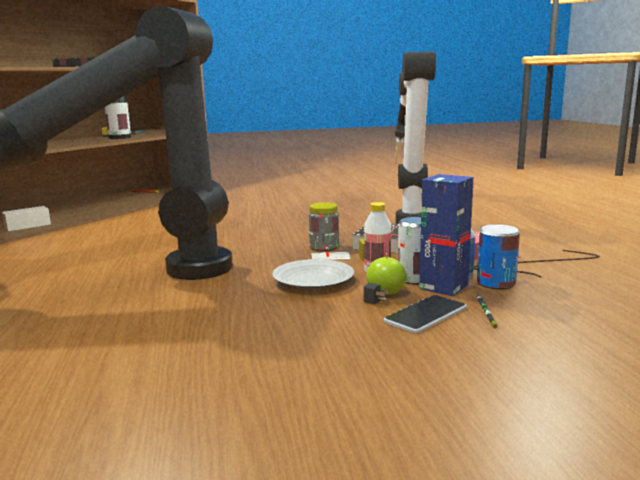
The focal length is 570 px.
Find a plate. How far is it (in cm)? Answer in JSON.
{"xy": [313, 274], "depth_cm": 117.5}
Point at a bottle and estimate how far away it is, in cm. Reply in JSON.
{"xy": [376, 235], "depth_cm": 115.7}
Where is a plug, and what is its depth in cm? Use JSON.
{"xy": [373, 293], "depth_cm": 101.4}
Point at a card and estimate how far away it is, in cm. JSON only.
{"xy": [331, 256], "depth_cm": 130.2}
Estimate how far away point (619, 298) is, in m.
1.023
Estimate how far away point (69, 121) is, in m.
1.044
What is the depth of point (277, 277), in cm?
112.0
